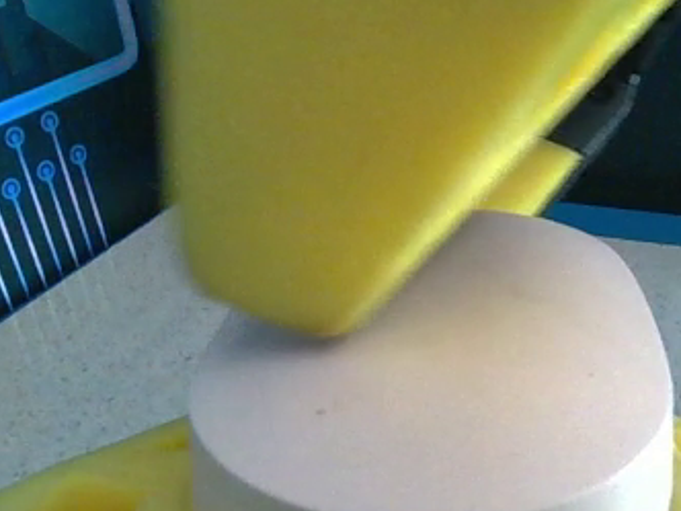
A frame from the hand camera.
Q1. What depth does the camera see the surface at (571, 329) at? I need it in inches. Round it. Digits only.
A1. 3

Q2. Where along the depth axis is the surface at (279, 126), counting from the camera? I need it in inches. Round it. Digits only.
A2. 2

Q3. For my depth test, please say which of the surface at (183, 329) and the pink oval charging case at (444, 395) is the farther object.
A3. surface at (183, 329)

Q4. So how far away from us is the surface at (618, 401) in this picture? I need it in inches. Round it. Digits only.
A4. 2

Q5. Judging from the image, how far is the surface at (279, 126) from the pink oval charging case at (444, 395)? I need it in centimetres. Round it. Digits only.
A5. 2

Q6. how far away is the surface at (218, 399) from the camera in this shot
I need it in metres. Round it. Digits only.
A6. 0.06

